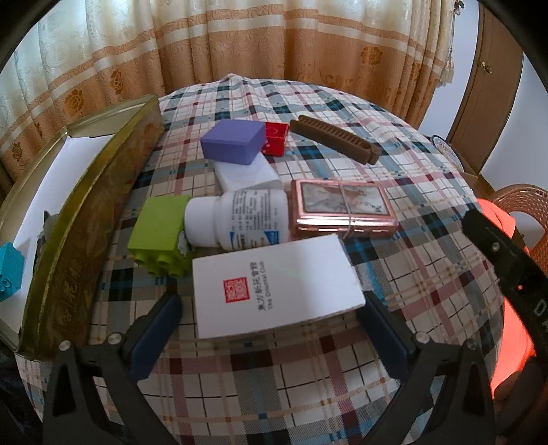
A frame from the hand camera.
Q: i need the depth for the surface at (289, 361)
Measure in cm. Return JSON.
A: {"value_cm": 9.2}
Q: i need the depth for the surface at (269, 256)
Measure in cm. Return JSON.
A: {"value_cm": 9.9}
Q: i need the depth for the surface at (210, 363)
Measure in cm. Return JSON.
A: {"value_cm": 9.1}
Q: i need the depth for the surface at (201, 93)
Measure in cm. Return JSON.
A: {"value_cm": 28.0}
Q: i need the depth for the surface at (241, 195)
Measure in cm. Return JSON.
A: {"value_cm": 10.9}
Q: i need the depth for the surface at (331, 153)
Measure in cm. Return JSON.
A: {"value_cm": 19.0}
